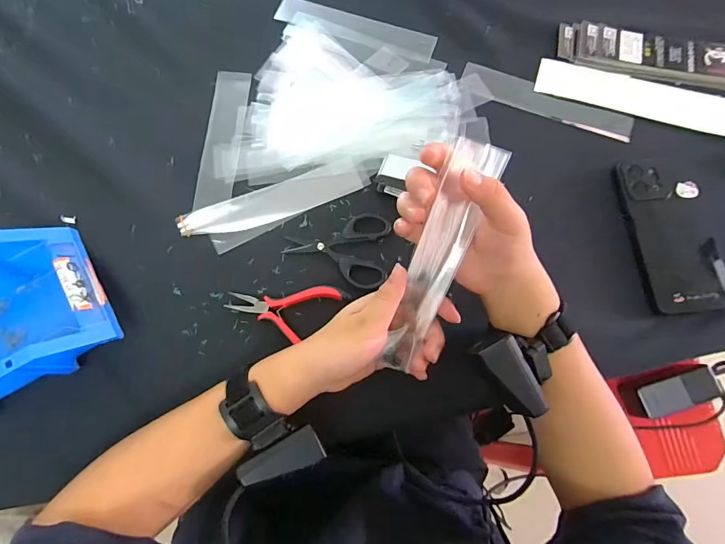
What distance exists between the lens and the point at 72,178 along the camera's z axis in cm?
41.5

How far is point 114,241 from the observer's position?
1.303ft

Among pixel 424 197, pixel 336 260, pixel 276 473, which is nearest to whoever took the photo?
pixel 424 197

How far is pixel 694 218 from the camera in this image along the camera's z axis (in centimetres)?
40.7

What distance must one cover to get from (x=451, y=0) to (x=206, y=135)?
34.9cm

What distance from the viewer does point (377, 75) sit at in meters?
0.458

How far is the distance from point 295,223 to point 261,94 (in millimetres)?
168

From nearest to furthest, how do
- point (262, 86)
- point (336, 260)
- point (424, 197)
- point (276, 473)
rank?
point (424, 197) < point (276, 473) < point (336, 260) < point (262, 86)

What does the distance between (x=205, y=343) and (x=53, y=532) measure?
0.574 ft

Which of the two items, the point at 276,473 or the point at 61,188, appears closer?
the point at 276,473

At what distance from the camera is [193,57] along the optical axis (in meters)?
0.455

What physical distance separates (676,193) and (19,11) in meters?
0.810

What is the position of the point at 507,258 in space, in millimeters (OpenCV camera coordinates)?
(111, -10, 301)

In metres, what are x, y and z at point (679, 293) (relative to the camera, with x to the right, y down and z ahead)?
(0.315, 0.022, 0.394)

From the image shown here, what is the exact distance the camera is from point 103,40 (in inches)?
18.20

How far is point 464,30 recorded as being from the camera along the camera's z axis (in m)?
0.481

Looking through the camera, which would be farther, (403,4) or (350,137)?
(403,4)

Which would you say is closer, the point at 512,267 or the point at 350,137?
the point at 512,267

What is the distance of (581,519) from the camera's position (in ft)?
1.058

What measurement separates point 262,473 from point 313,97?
0.394m

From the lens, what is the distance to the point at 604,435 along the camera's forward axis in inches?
12.71

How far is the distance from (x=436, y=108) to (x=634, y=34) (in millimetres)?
253

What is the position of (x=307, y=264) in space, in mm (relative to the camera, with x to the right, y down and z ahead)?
(-59, -8, 399)
